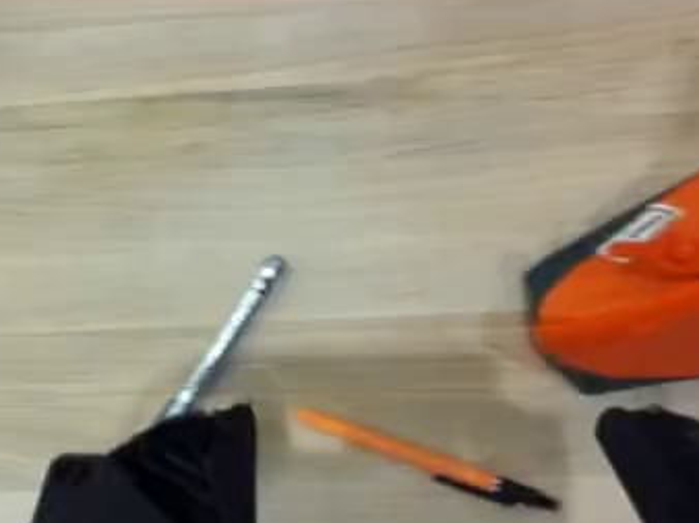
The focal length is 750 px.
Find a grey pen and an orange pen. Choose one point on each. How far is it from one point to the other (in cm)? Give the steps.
Grey pen: at (207, 371), depth ≈ 42.8 cm
Orange pen: at (451, 472), depth ≈ 40.5 cm
Gap in the image plane ≈ 14.4 cm
Depth gap = 42.8 − 40.5 = 2.3 cm
Straight-line distance = √(gap in the image plane² + depth gap²) = √(14.4² + 2.3²) = 14.6 cm
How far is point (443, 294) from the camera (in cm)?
42.1
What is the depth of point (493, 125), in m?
0.424
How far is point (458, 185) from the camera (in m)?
0.424
